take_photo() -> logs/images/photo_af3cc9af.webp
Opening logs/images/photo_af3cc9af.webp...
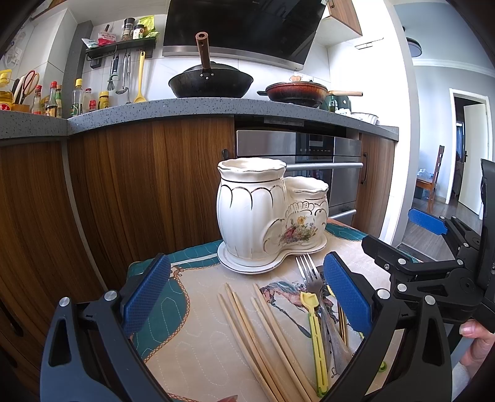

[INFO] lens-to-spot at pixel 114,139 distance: 36.8 centimeters.
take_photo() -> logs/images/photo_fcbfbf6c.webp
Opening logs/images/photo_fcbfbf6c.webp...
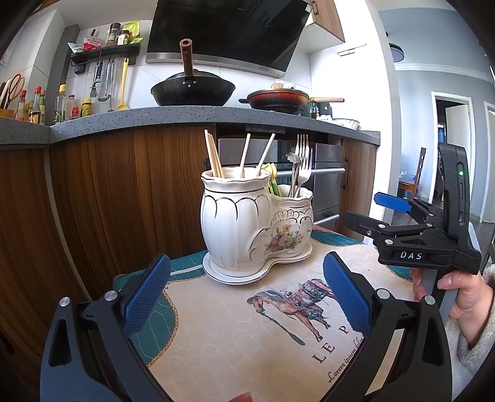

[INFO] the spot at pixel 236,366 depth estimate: 13.1 centimeters.
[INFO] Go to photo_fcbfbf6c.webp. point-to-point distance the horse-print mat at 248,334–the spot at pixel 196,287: 10.4 centimeters.
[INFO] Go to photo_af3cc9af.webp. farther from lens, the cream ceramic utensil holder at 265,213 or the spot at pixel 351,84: The spot at pixel 351,84.
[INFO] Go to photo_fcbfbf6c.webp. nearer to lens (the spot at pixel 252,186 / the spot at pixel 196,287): The spot at pixel 252,186.
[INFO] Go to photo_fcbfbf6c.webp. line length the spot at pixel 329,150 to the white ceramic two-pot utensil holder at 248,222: 67.3 centimeters.
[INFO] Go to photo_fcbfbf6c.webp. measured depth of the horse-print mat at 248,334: 17.1 centimeters.
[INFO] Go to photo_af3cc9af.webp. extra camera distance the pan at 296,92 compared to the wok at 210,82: 17.1 centimeters.
